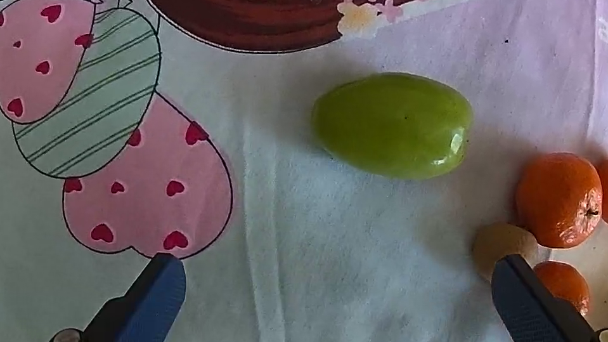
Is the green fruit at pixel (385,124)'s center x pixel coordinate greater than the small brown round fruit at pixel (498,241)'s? No.
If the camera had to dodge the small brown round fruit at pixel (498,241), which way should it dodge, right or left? Left.
